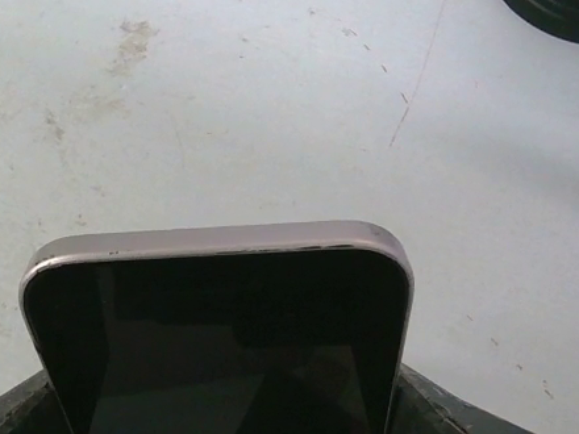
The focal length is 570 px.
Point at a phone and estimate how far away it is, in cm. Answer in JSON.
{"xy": [219, 332], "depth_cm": 10.3}
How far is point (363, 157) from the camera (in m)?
0.278
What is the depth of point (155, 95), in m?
0.291
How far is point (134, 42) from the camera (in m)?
0.300
